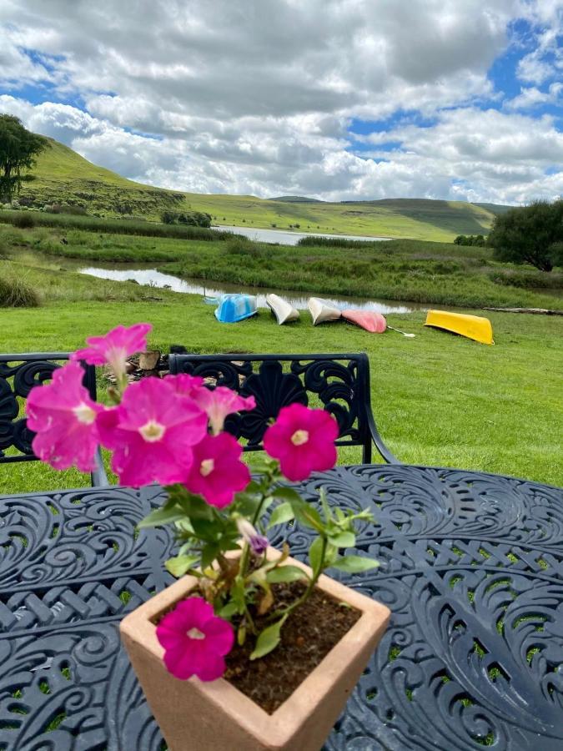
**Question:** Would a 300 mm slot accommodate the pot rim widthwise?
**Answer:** Yes

